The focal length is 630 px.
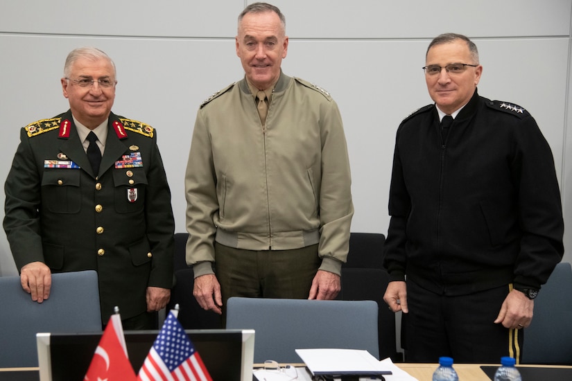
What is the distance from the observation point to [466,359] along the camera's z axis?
228cm

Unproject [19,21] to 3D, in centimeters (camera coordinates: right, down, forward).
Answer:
(-170, -108, 402)

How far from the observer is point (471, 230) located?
2.29 m

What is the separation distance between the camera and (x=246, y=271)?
2.59 m

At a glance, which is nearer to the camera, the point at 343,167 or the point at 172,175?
the point at 343,167

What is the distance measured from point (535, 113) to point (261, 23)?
2.44 m

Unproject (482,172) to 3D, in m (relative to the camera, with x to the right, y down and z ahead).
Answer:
(0.71, -0.07, 2.27)

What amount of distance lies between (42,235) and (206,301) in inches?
29.0

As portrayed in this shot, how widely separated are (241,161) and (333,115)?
0.43 m

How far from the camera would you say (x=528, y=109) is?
415cm

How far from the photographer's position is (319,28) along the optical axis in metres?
4.10

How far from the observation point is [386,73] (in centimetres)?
416

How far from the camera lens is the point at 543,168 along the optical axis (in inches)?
87.0

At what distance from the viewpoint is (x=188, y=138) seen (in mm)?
4176

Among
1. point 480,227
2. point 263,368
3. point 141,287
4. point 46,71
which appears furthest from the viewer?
point 46,71

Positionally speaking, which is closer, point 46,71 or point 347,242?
point 347,242

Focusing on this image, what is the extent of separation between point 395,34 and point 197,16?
1.29m

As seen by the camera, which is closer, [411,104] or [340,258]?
[340,258]

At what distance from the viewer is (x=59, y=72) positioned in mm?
4062

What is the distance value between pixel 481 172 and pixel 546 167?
0.22m

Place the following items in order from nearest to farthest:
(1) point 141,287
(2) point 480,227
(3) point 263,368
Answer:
(3) point 263,368
(2) point 480,227
(1) point 141,287

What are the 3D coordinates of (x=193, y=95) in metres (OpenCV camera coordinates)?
(-0.61, -0.62, 4.14)

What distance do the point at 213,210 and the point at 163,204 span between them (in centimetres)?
24
